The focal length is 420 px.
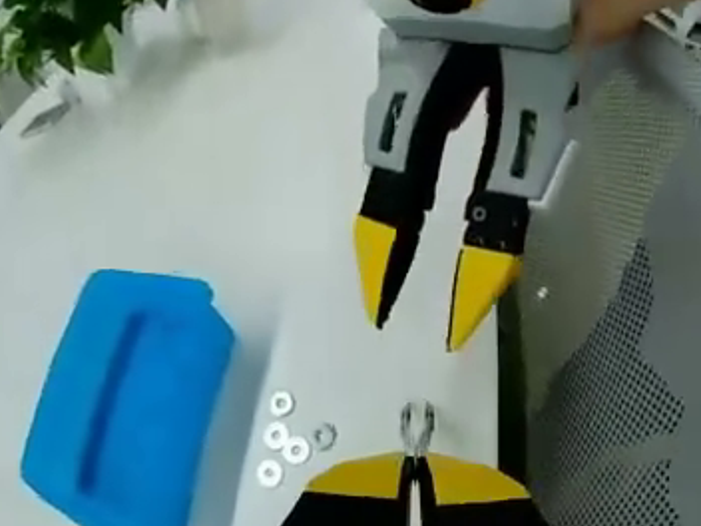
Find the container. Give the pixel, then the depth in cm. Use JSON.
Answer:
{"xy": [128, 399], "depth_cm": 26.7}

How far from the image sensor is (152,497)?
0.726 feet

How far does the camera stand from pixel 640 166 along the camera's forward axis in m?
0.195

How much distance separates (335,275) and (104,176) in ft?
1.174

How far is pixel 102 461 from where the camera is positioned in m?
0.241

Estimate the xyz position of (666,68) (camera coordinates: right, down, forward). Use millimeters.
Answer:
(169, -108, 164)

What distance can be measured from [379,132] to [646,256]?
0.161 metres

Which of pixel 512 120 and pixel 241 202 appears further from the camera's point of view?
pixel 241 202

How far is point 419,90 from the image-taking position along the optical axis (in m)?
0.162

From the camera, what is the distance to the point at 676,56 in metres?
0.155

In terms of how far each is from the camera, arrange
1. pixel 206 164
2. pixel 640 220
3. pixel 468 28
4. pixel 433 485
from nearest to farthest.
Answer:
pixel 433 485
pixel 468 28
pixel 640 220
pixel 206 164

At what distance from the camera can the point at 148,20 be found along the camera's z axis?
88.3 cm

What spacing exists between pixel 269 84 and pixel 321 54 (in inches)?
3.29

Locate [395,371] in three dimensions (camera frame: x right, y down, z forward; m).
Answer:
(0.026, 0.065, 0.245)

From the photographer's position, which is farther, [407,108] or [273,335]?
[273,335]

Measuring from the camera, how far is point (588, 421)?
0.207m

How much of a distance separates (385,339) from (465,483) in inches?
6.74

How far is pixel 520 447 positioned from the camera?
0.765 feet
